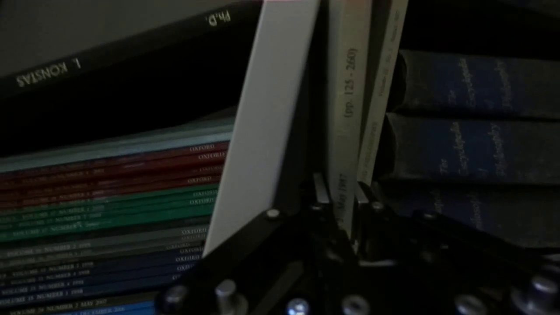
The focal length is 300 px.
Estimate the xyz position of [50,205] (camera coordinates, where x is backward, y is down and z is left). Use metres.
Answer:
(-0.245, 0.040, 0.184)

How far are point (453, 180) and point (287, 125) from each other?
5.37 inches

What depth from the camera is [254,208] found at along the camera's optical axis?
129 mm

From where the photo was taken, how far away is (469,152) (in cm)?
20.3

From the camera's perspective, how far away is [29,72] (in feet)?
0.614

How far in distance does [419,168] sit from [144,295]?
24.2cm

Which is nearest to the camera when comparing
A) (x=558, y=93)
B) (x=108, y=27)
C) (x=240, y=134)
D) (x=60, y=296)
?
(x=240, y=134)

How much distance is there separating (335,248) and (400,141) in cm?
12.6

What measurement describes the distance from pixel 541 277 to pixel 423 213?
4.3 cm

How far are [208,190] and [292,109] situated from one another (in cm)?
14.9

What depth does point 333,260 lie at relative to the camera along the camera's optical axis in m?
0.088

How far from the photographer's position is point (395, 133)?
0.197m

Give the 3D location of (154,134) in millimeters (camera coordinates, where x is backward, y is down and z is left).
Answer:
(-250, -19, 101)

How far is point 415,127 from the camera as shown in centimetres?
20.2

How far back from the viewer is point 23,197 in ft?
0.792

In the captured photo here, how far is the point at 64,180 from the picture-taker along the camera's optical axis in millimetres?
239

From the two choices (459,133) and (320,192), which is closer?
(320,192)

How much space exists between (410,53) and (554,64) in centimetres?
11.1

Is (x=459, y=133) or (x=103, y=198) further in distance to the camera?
(x=103, y=198)

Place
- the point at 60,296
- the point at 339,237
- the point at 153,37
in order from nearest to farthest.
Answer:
1. the point at 339,237
2. the point at 153,37
3. the point at 60,296

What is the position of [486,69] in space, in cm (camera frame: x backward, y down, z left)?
(-21.6, -6.3, -15.2)

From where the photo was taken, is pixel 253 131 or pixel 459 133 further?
pixel 459 133

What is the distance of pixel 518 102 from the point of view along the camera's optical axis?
212 mm
